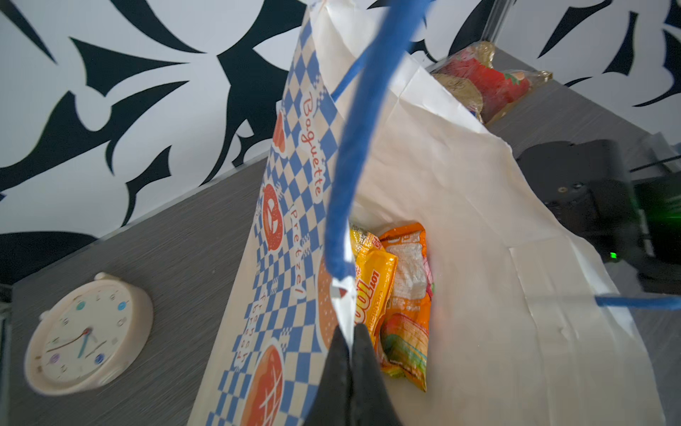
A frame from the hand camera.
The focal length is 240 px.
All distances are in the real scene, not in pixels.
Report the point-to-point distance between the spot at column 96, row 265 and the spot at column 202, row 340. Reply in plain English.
The segment joining the spot at column 96, row 265 and the spot at column 202, row 340 has a length of 229 millimeters.
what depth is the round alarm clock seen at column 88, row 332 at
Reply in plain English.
The z-distance from the camera to the round alarm clock seen at column 88, row 332 is 311 millimeters.
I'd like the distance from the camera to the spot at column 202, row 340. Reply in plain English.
The distance between the lens and the spot at column 202, row 340 is 330 millimeters.
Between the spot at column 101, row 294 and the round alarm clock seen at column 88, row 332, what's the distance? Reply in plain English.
The actual distance between the spot at column 101, row 294 and the round alarm clock seen at column 88, row 332 is close to 44 millimeters.
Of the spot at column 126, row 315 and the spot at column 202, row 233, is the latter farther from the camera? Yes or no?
yes
